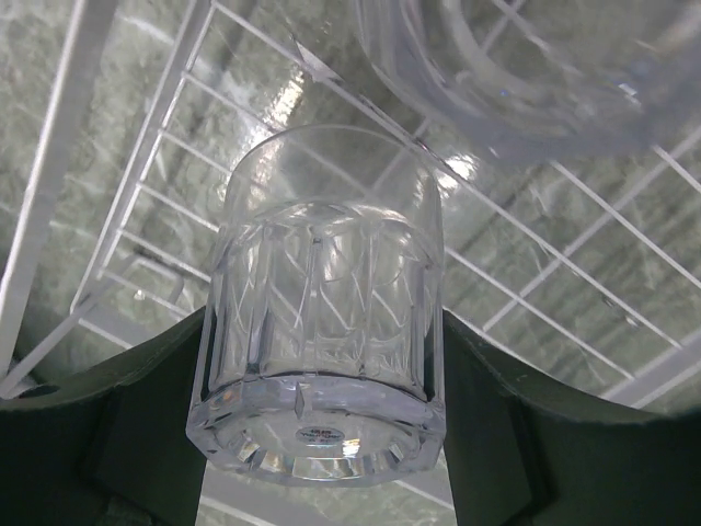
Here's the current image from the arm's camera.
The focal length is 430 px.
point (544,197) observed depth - 0.220 metres.
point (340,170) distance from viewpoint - 0.117 metres.
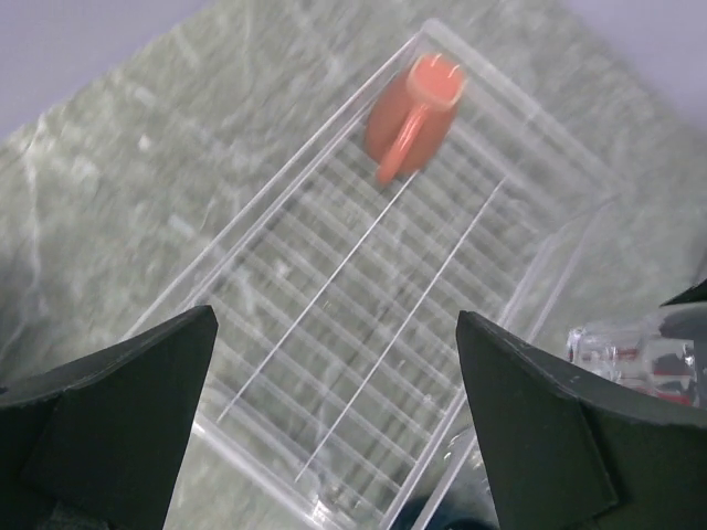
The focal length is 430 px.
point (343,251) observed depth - 0.477 metres.
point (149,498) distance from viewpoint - 0.104 metres.
